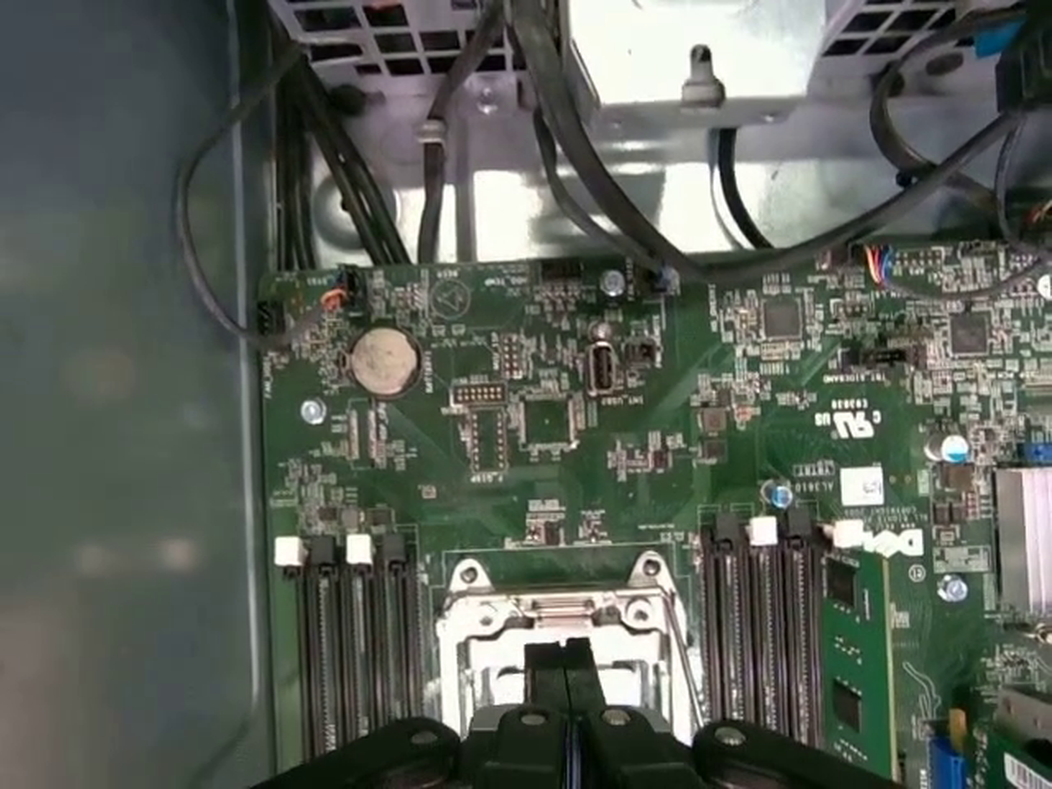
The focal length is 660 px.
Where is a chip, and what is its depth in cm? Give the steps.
Location: (970, 327)
Endpoints: (969, 313), (969, 354)
Span in pixels = 354 − 313 = 41 px
Real span ≈ 1.3 cm
Depth = focal length × real span ÷ span in pixels = 660 × 1.3 ÷ 41 = 20.9 cm
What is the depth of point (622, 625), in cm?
19.5
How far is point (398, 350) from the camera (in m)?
0.197
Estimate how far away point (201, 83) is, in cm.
17.7
